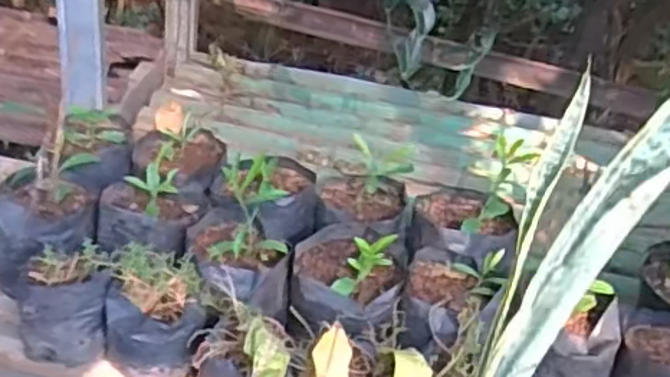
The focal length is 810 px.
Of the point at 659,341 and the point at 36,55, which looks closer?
the point at 659,341

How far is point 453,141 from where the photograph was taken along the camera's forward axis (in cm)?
172.5

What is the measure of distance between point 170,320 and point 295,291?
0.168 m

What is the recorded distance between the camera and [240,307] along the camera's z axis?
0.997 m

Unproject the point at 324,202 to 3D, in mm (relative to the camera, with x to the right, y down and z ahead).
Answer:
(-16, 20, 1169)

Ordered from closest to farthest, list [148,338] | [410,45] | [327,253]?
[148,338], [327,253], [410,45]

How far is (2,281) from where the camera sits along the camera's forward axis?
1117 mm

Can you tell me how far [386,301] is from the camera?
1.072m

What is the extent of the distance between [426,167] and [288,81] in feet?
1.325

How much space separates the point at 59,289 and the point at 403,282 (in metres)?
0.451

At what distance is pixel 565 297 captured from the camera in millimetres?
418

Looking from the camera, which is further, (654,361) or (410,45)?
(410,45)

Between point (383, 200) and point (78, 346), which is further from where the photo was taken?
point (383, 200)

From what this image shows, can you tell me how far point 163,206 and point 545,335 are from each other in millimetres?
800

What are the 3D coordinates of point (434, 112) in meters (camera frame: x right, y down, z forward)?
(0.223, -0.169, 1.836)

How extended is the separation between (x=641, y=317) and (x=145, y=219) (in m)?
0.688

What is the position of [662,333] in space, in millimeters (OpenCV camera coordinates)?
(436, 193, 1094)

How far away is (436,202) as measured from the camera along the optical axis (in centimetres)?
123.8

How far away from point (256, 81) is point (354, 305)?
2.863 feet

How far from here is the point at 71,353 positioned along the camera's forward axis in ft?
3.331

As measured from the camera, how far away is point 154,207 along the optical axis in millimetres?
1126

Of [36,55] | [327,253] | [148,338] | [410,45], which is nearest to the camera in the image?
[148,338]

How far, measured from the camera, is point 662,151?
42.1 cm
